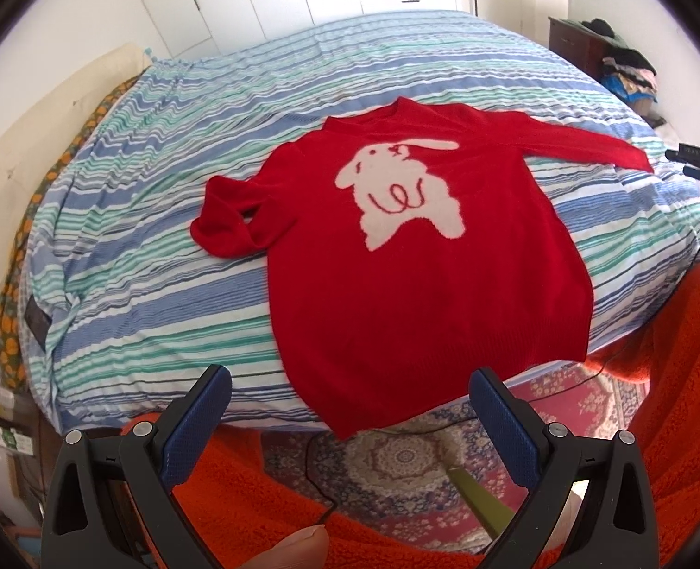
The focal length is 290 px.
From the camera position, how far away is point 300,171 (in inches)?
15.91

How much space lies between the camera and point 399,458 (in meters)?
0.60

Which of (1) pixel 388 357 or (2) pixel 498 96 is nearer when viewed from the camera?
(1) pixel 388 357

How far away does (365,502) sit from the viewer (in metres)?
0.55

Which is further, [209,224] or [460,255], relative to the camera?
[209,224]

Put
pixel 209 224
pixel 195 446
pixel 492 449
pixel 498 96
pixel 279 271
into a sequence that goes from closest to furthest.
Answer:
pixel 195 446, pixel 279 271, pixel 209 224, pixel 498 96, pixel 492 449

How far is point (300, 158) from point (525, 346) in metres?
0.41

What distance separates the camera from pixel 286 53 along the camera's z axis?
85.9 centimetres

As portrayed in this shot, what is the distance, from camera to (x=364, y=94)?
50.5 cm

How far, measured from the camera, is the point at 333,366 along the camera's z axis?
0.26 meters

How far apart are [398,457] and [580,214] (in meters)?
0.63

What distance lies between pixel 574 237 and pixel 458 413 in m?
0.52

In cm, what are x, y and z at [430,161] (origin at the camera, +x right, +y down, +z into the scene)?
(11.1, -16.9, 35.8)

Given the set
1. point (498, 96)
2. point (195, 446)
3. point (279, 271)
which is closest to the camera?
point (195, 446)

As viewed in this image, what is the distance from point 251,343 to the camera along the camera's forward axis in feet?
0.94

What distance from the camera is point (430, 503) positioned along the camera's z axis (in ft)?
1.71

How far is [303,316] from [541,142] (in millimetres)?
442

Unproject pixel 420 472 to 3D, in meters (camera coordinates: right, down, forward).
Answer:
(0.171, 0.453, 0.569)

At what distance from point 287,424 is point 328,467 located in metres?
0.45

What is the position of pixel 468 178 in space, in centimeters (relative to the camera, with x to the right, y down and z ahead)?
(15.1, -13.5, 32.6)

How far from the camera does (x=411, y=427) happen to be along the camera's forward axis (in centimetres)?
62.8

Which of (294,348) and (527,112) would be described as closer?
(294,348)

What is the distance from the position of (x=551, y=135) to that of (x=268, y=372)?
55.0 centimetres
